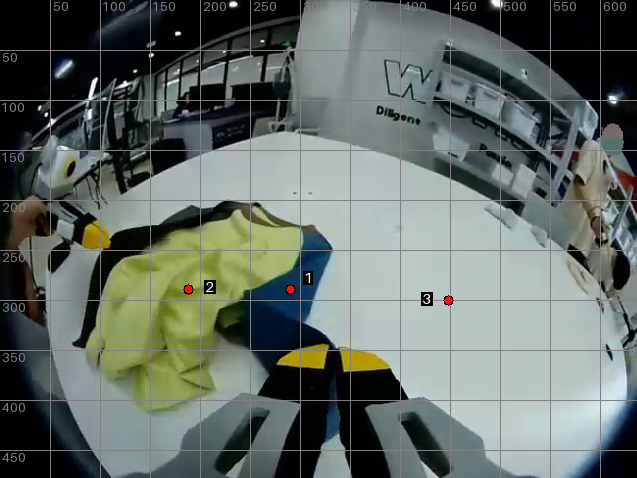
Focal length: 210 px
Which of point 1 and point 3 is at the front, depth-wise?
Point 1.
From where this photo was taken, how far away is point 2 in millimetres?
Around 172 mm.
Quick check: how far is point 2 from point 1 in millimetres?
Around 108 mm.
